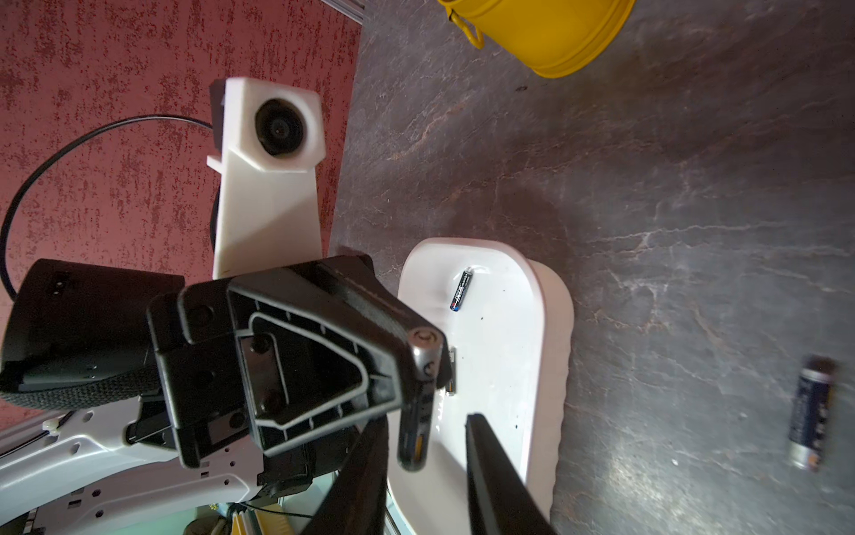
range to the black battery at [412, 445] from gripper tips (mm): 9
